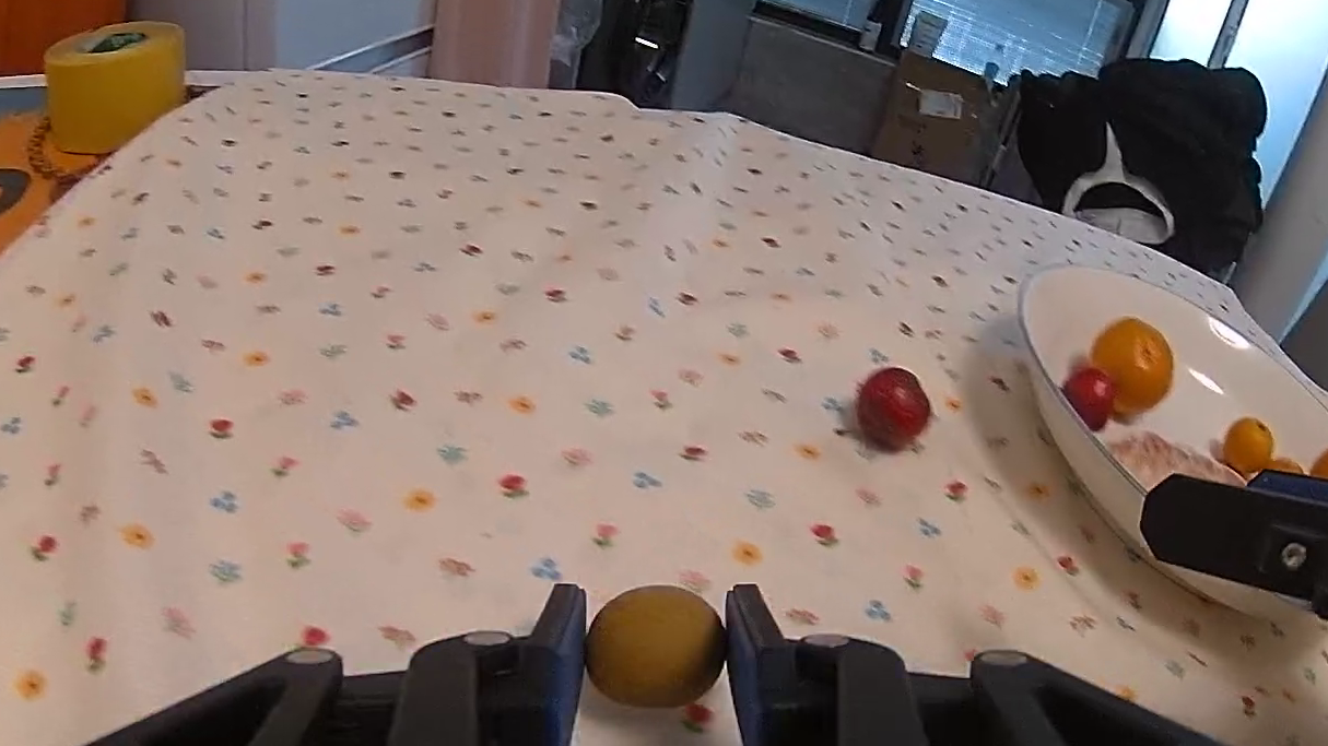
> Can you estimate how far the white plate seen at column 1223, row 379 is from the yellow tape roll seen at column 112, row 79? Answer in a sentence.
The distance of the yellow tape roll seen at column 112, row 79 from the white plate seen at column 1223, row 379 is about 0.570 m.
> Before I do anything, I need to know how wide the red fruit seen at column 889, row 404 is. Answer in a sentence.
The red fruit seen at column 889, row 404 has a width of 0.024 m.
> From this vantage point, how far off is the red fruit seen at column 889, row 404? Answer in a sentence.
From the lens, the red fruit seen at column 889, row 404 is about 0.257 m away.
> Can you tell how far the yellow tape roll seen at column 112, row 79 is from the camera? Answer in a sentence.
By my estimate, the yellow tape roll seen at column 112, row 79 is 0.311 m from the camera.
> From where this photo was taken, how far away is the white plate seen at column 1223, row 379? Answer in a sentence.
The distance from the camera to the white plate seen at column 1223, row 379 is 0.332 m.
